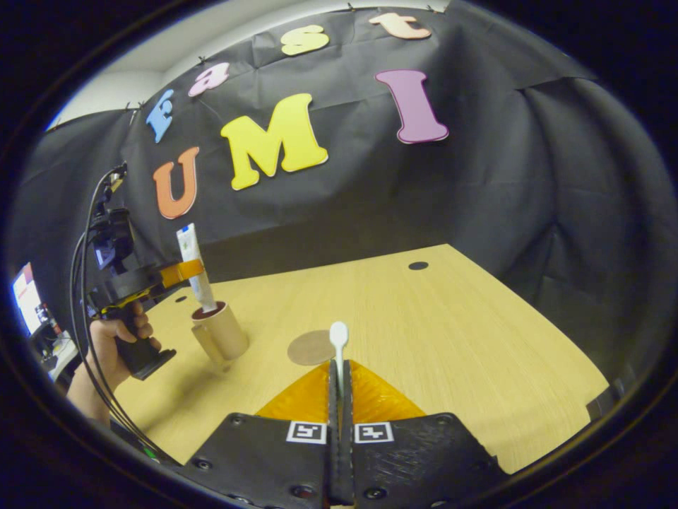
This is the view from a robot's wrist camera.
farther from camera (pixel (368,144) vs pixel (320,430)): pixel (368,144)
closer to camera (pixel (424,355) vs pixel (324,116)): pixel (424,355)
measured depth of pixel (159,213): 81 centimetres
